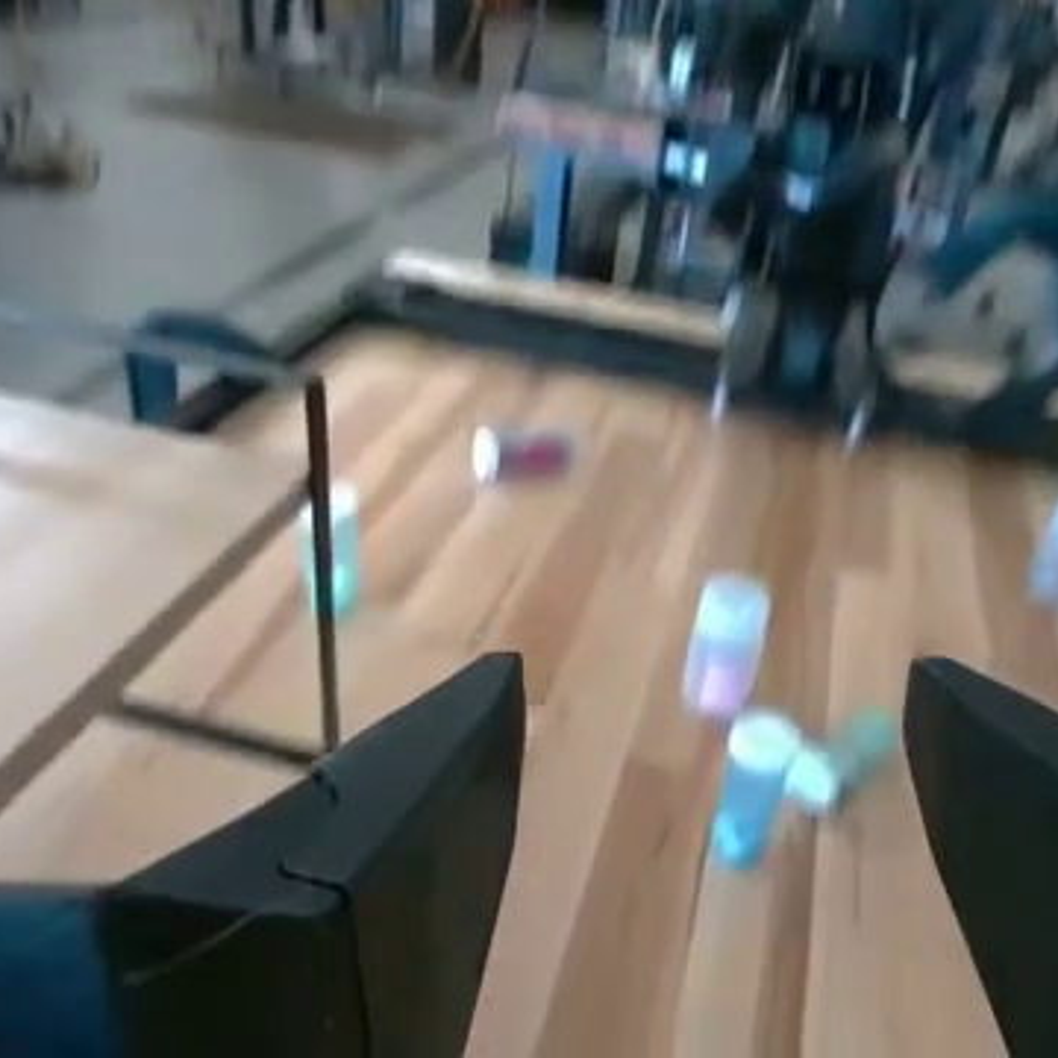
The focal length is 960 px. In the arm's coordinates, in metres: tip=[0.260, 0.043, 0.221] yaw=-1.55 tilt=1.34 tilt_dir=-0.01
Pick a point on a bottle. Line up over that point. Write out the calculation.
Bottle: at (736, 601)
Going straight down, the gripper lands: below the picture
Gap right in the picture ≈ 0.053 m
Gap up in the picture ≈ 0.268 m
Picture right, in the arm's axes = (cos(yaw), sin(yaw)) = (cos(-1.55), sin(-1.55)) = (0.021, -1.000)
Picture up, in the arm's axes = (-sin(yaw), cos(yaw)) = (1.000, 0.021)
Move = gap right * picture right + gap up * picture up = 0.053 * (0.021, -1.000) + 0.268 * (1.000, 0.021) = (0.269, -0.047) m
Goal = tip + move = (0.260, 0.043) + (0.269, -0.047) = (0.529, -0.004) m
Length of the move = sqrt(0.269^2 + (-0.047)^2) = 0.273 m
Already lined up (within 0.02 m)? 0.273 >= 0.02, so no
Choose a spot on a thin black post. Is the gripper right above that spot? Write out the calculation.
Thin black post: at (318, 386)
Going straight down, the gripper lands: below the picture
Gap right in the picture ≈ -0.109 m
Gap up in the picture ≈ 0.203 m
Picture right, in the arm's axes = (cos(yaw), sin(yaw)) = (cos(-1.55), sin(-1.55)) = (0.021, -1.000)
Picture up, in the arm's axes = (-sin(yaw), cos(yaw)) = (1.000, 0.021)
Move = gap right * picture right + gap up * picture up = -0.109 * (0.021, -1.000) + 0.203 * (1.000, 0.021) = (0.201, 0.113) m
Goal = tip + move = (0.260, 0.043) + (0.201, 0.113) = (0.461, 0.156) m
Length of the move = sqrt(0.201^2 + 0.113^2) = 0.231 m
Lined up (within 0.02 m)? 0.231 >= 0.02, so no
